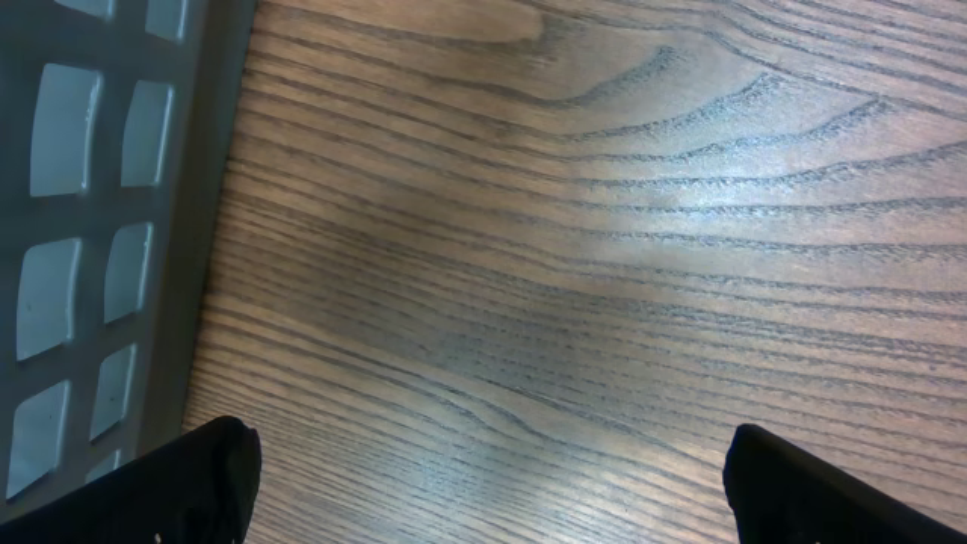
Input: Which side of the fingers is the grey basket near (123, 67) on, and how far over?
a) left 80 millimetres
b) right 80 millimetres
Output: a) left 80 millimetres
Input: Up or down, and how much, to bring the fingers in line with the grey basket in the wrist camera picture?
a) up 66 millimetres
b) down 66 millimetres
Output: a) up 66 millimetres
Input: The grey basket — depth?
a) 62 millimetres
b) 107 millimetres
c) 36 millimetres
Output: b) 107 millimetres
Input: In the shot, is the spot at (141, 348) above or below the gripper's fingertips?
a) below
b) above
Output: b) above
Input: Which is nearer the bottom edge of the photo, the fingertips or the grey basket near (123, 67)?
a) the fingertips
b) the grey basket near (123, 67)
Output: a) the fingertips
